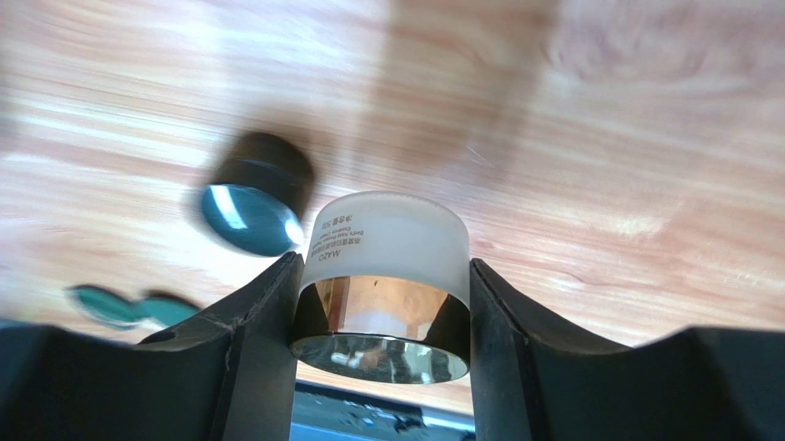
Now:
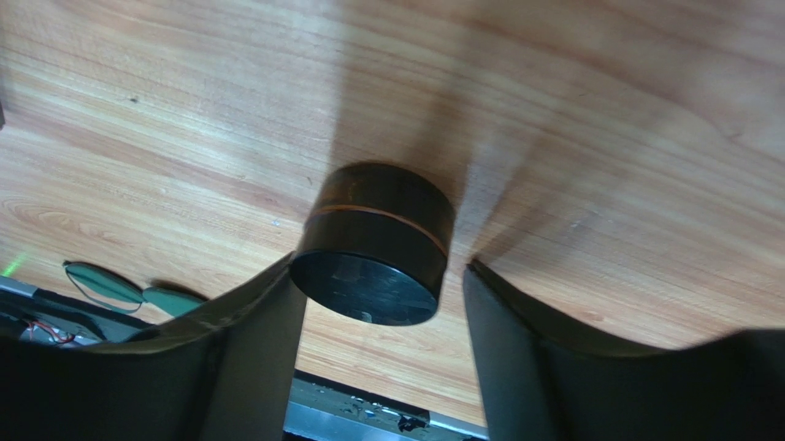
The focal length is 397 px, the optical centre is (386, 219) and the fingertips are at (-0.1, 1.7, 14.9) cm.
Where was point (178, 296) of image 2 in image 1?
[164, 301]
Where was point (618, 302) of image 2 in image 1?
[497, 224]
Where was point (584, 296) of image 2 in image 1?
[466, 223]
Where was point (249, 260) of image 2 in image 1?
[213, 247]
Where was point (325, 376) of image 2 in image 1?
[316, 379]
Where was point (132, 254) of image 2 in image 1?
[120, 265]
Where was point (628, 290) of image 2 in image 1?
[501, 211]
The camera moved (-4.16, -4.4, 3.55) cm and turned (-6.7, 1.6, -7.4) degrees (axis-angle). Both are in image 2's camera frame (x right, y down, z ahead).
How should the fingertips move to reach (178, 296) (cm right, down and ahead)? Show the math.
Match in image 1: (164, 301)
Lens distortion: small
Corrected for the turn = (164, 301) rotated by (6.7, -1.6, 7.4) degrees = (146, 225)
Parallax in y = 225 - 296 = -71 px
Pixels from centre = 225 - 219 = 6 px
Depth = (focal length × move down - pixels from centre × move ahead) / parallax = (397 × (-4.4) - 6 × 3.55) / (-71) = (-1746.8 - 21.3) / (-71) = -1768.1 / (-71) = 24.9 cm
Right of the camera ≈ -13.2 cm
Down from the camera ≈ 4.9 cm
Offset = (right, down, depth) - fingertips = (-13.2, 4.9, 24.9) - (-0.1, 1.7, 14.9) = (-13.1, 3.2, 10.0) cm
If I closed now, would that point be between the fingertips? no
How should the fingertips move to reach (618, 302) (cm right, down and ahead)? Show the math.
Match in image 1: (497, 224)
Lens distortion: small
Corrected for the turn = (497, 224) rotated by (6.7, -1.6, 7.4) degrees = (487, 191)
Parallax in x = 487 - 618 = -131 px
Pixels from centre = 487 - 386 = 101 px
Depth = (focal length × move right - pixels from centre × move ahead) / parallax = (397 × (-4.16) - 101 × 3.55) / (-131) = (-1651.52 - 358.55) / (-131) = -2010.07 / (-131) = 15.3 cm
Right of the camera = (x - centre x) × depth / focal length = (618 - 386) × 15.3 / 397 = 8.9 cm
Down from the camera = (y - centre y) × depth / focal length = (302 - 219) × 15.3 / 397 = 3.2 cm
Offset = (right, down, depth) - fingertips = (8.9, 3.2, 15.3) - (-0.1, 1.7, 14.9) = (9.0, 1.5, 0.4) cm
If I closed now, would that point be between the fingertips? no
